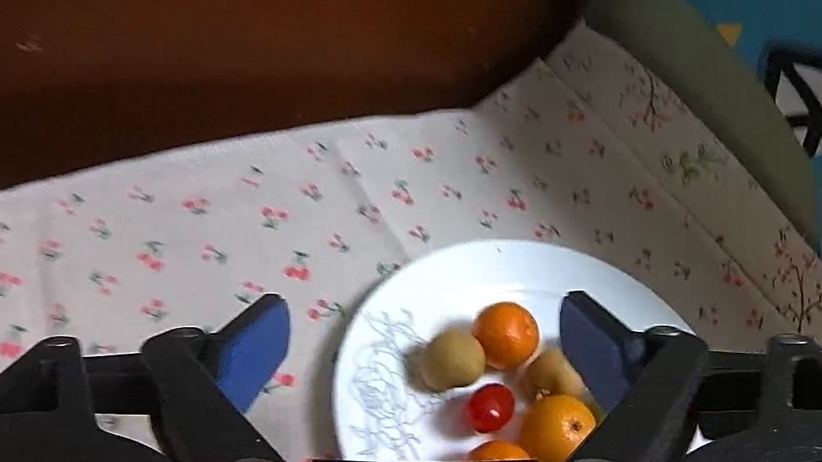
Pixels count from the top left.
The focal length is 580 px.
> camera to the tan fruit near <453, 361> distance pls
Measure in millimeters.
245 millimeters
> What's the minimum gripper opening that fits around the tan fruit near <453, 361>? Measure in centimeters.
3.0 centimeters
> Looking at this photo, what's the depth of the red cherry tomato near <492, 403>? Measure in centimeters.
23.7 centimeters
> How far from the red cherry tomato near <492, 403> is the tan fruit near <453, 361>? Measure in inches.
1.0 inches
